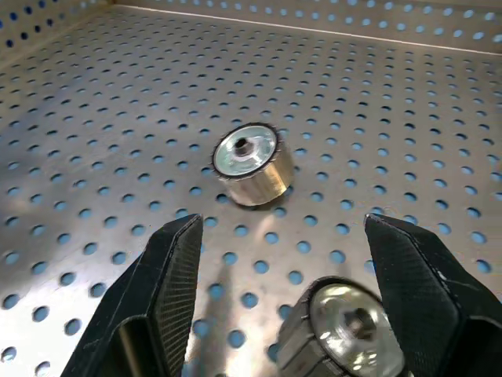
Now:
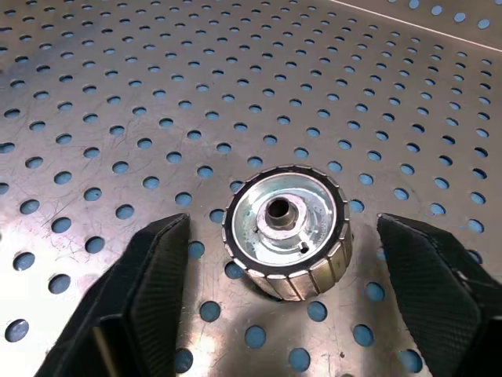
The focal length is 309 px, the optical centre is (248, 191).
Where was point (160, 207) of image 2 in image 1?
[169, 170]
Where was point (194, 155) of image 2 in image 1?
[185, 138]
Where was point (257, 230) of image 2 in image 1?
[230, 162]
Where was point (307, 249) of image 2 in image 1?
[260, 164]
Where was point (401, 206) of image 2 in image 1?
[326, 145]
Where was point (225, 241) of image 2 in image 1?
[212, 171]
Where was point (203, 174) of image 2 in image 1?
[193, 148]
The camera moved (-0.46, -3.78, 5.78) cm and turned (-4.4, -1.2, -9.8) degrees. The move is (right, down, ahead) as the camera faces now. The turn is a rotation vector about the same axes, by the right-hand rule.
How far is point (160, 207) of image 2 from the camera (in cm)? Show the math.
Match in image 1: (169, 170)
Lens distortion: small
With the camera's turn undone = (169, 170) rotated by (4.4, 1.2, 9.8) degrees = (182, 134)
Parallax in y = 134 - 207 = -73 px
Pixels from centre = 134 - 191 = -57 px
Depth = (focal length × move down - pixels from centre × move ahead) / parallax = (309 × (-3.78) - (-57) × 5.78) / (-73) = (-1168.02 - (-329.46)) / (-73) = -838.56 / (-73) = 11.5 cm
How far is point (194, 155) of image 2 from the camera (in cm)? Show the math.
Match in image 1: (185, 138)
Lens distortion: small
With the camera's turn undone = (185, 138) rotated by (4.4, 1.2, 9.8) degrees = (203, 104)
Parallax in y = 104 - 155 = -51 px
Pixels from centre = 104 - 191 = -87 px
Depth = (focal length × move down - pixels from centre × move ahead) / parallax = (309 × (-3.78) - (-87) × 5.78) / (-51) = (-1168.02 - (-502.86)) / (-51) = -665.16 / (-51) = 13.0 cm
